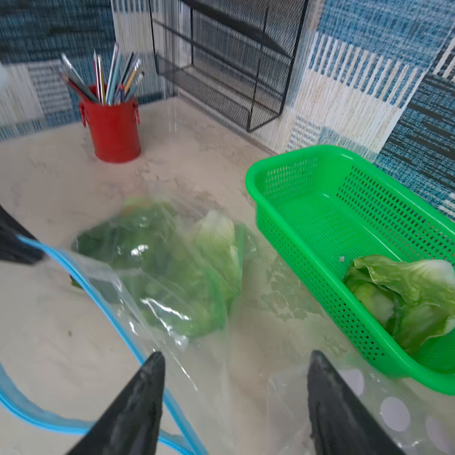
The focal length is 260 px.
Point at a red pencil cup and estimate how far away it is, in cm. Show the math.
Position in the image: (111, 120)
Edges: (108, 105), (111, 162)
Span in pixels = sqrt((111 - 108)**2 + (162 - 105)**2) = 57 px
Physical span ~ 10.8 cm
Depth = focal length * physical span / span in pixels = 260 * 10.8 / 57 = 49.3 cm
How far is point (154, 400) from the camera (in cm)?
8.3
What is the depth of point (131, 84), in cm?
49.3
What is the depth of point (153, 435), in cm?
8.3
